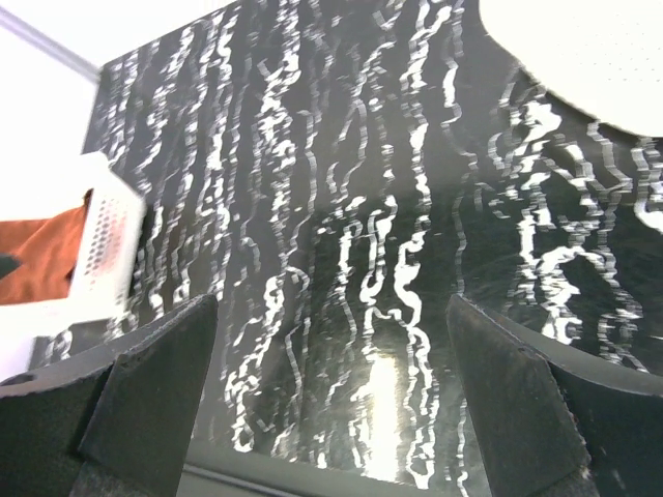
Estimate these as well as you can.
Between the point at (266, 406) and the point at (571, 69), the greater distance from the camera belongs to the point at (266, 406).
The estimated depth of the point at (440, 468) from the camera is 36 cm.
distance from the point at (597, 283) to the point at (440, 468) is roughly 21 cm
The distance from the camera to the point at (597, 283) is 34 cm.
The depth at the point at (636, 154) is 35 cm.
